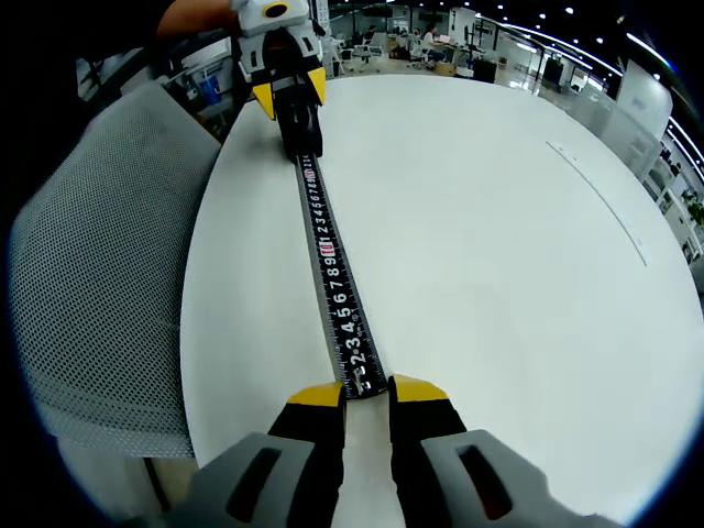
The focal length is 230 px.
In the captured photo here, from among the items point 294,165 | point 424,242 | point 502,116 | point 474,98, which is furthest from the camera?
point 474,98

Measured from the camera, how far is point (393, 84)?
43.2 cm

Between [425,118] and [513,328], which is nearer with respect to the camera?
[513,328]

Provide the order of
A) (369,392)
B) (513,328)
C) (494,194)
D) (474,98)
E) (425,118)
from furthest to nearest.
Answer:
(474,98) > (425,118) > (494,194) > (513,328) > (369,392)

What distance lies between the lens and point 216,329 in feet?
0.485

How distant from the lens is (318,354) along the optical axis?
0.455ft

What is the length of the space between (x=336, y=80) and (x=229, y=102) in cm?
67.8

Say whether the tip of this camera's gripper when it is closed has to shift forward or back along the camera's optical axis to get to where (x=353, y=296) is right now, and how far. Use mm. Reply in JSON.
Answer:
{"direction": "forward", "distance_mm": 28}

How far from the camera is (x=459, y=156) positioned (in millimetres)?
244

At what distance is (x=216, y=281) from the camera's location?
16.9 centimetres

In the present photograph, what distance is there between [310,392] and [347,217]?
146 mm

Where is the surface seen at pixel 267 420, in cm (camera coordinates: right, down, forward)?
(-5.8, 9.3, 11.6)

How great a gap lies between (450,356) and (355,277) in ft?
0.277

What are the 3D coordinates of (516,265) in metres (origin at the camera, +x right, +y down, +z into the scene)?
(0.129, -0.005, 0.164)

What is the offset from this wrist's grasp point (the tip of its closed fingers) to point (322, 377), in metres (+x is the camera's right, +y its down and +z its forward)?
(-0.027, 0.003, 0.005)

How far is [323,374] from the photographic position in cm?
13.2

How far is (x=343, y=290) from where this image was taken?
0.155 meters

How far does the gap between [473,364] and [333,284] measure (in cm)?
10.8

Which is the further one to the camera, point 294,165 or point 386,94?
point 386,94

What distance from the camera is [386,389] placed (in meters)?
0.115

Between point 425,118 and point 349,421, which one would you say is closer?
point 349,421

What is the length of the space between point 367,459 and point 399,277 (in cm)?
12.3

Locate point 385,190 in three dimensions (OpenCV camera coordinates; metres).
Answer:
(0.023, -0.076, 0.211)

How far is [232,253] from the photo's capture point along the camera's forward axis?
0.183 meters

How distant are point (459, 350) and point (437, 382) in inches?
1.00

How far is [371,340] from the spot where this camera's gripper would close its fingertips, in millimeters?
23

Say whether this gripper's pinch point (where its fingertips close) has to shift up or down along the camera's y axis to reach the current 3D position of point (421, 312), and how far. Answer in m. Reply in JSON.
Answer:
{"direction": "up", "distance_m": 0.034}
